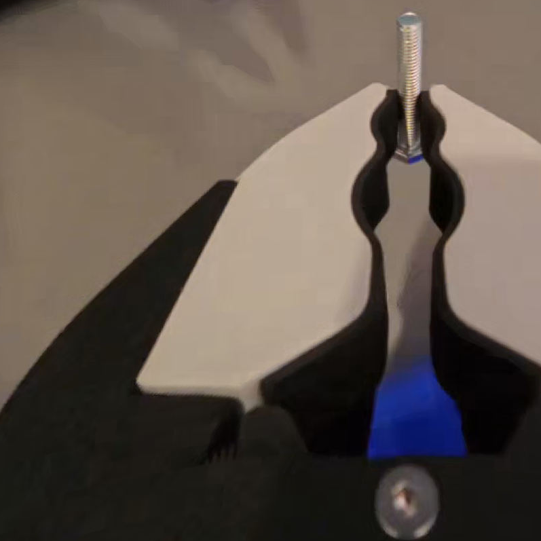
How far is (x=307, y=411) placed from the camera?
0.08 meters

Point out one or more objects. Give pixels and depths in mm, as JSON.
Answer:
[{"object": "bolt", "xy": [407, 74], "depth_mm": 114}]

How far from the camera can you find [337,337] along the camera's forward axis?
0.07m

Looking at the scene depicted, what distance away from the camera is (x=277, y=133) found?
0.39 metres

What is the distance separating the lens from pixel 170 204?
1.320 ft

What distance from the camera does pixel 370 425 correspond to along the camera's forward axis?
0.33 meters

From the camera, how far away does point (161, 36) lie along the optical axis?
431 millimetres

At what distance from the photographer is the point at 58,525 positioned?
6.8cm
